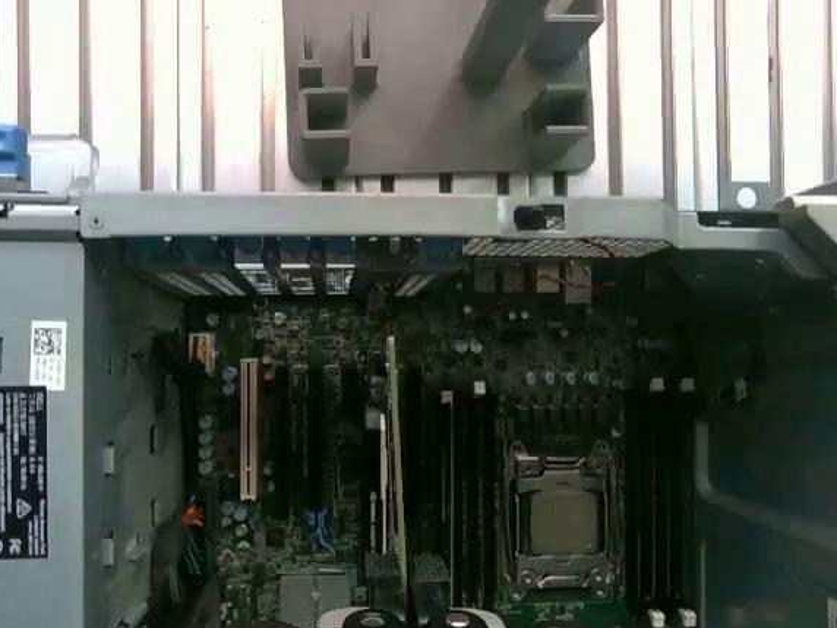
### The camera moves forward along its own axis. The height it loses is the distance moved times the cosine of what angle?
10 degrees

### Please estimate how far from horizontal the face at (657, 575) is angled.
3 degrees

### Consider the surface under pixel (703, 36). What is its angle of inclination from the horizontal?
0 degrees

